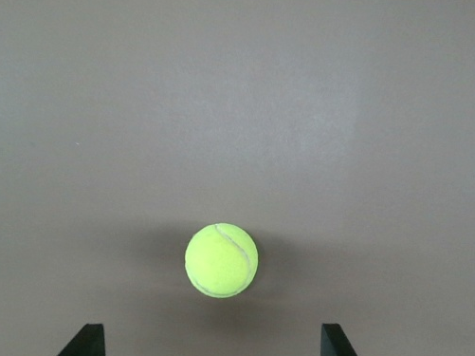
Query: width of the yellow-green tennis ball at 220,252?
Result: 6.6 centimeters
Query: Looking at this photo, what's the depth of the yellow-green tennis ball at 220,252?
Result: 32.6 centimeters
